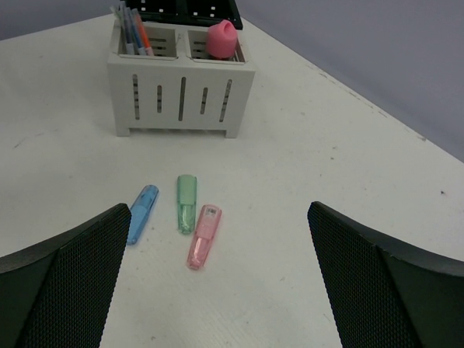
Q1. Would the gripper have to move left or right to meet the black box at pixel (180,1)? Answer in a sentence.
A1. To grasp the black box at pixel (180,1), the jaws have to slide left.

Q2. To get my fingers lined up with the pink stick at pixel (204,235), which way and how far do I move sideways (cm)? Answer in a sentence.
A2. Laterally, the pink stick at pixel (204,235) lies away from the gripper tips by 2.0 cm to the left.

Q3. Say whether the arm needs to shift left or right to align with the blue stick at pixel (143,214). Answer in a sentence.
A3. Aligning the TCP with the blue stick at pixel (143,214) requires a shift to the left.

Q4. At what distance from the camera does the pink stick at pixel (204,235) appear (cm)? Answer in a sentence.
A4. Along the camera's viewing axis, the pink stick at pixel (204,235) is 37.2 cm out.

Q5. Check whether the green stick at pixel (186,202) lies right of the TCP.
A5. No.

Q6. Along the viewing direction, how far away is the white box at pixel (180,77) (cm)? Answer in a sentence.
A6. The z-distance from the camera to the white box at pixel (180,77) is 39.4 cm.

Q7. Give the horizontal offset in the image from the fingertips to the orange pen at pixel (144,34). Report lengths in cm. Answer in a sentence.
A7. The off-center distance of the orange pen at pixel (144,34) from the gripper centerline is 10.6 cm to the left.

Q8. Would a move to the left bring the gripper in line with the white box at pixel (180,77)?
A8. Yes.

